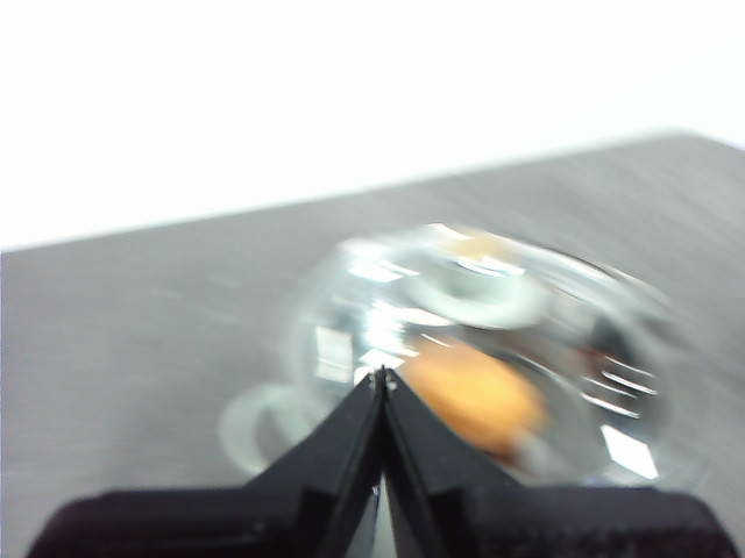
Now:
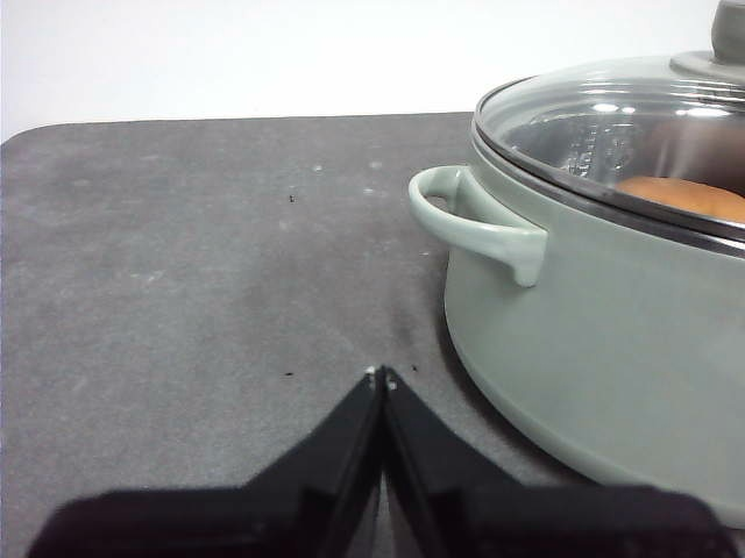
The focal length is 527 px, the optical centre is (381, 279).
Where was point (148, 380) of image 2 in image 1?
out of view
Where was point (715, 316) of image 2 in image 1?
hidden
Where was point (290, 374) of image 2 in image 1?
out of view
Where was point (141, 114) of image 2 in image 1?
out of view
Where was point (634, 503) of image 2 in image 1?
on the gripper
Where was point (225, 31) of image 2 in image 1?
[47, 156]
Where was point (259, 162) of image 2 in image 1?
[104, 294]
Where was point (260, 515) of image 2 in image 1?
on the gripper
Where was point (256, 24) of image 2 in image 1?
[80, 146]
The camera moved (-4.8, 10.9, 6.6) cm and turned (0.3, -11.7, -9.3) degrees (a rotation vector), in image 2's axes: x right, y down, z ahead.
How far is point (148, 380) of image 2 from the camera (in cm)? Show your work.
Match in image 1: out of view, so can't triangulate
Depth ~ 29.6 cm
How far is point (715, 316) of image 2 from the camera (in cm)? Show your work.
Match in image 1: hidden, so can't triangulate
Depth ~ 16.4 cm
